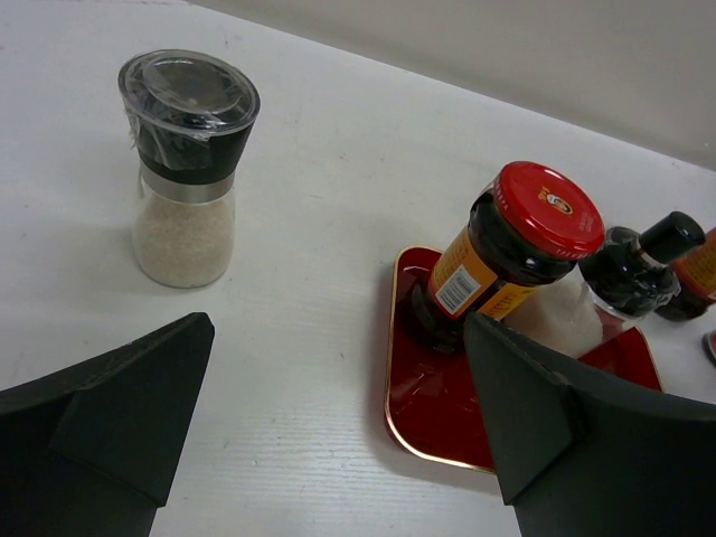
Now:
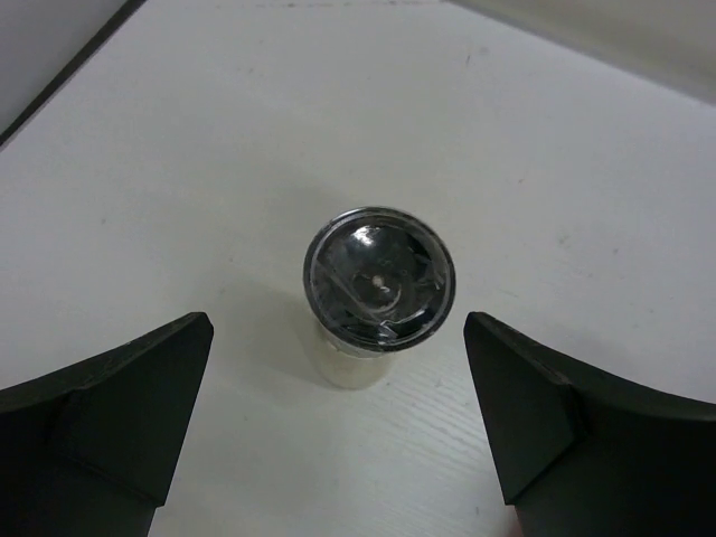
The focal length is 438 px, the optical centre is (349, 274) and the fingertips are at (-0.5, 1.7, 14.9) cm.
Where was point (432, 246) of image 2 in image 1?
[231, 70]
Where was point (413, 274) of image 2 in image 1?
[221, 85]
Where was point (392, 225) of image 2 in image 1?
[193, 57]
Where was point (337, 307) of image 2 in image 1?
[160, 105]
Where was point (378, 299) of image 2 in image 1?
[196, 98]
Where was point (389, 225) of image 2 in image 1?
[191, 57]
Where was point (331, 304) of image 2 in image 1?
[153, 104]
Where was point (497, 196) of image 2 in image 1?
[279, 132]
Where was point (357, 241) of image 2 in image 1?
[166, 65]
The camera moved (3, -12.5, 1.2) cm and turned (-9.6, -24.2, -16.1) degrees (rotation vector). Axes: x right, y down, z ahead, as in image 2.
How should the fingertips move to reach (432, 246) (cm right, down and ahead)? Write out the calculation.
Match in image 1: (231, 70)
Lens distortion: small
With the camera's turn undone = (231, 70) rotated by (9.6, 24.2, 16.1) degrees = (494, -30)
Disparity in y = -30 - 246 = -276 px
Pixels from centre = -30 - 274 = -304 px
Depth = (focal length * move down - pixels from centre * move ahead) / disparity = (438 * (-12.5) - (-304) * 1.2) / (-276) = (-5475 - (-364.8)) / (-276) = -5110.2 / (-276) = 18.5 cm
Right of the camera = (x - centre x) * depth / focal length = (432 - 349) * 18.5 / 438 = 3.5 cm
Down from the camera = (y - centre y) * depth / focal length = (246 - 274) * 18.5 / 438 = -1.2 cm
Offset = (right, down, depth) - fingertips = (3.5, -1.2, 18.5) - (-0.5, 1.7, 14.9) = (4.0, -2.9, 3.6) cm
Would the fingertips close on that exact spot? no
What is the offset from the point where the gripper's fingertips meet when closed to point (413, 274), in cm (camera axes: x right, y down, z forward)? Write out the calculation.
Match in image 1: (221, 85)
Lens distortion: small
With the camera's turn undone = (221, 85) rotated by (9.6, 24.2, 16.1) degrees = (478, -12)
Disparity in y = -12 - 274 = -286 px
Pixels from centre = -12 - 274 = -286 px
Depth = (focal length * move down - pixels from centre * move ahead) / disparity = (438 * (-12.5) - (-286) * 1.2) / (-286) = (-5475 - (-343.2)) / (-286) = -5131.8 / (-286) = 17.9 cm
Right of the camera = (x - centre x) * depth / focal length = (413 - 349) * 17.9 / 438 = 2.6 cm
Down from the camera = (y - centre y) * depth / focal length = (274 - 274) * 17.9 / 438 = 0.0 cm
Offset = (right, down, depth) - fingertips = (2.6, 0.0, 17.9) - (-0.5, 1.7, 14.9) = (3.1, -1.7, 3.0) cm
Would the fingertips close on that exact spot? no
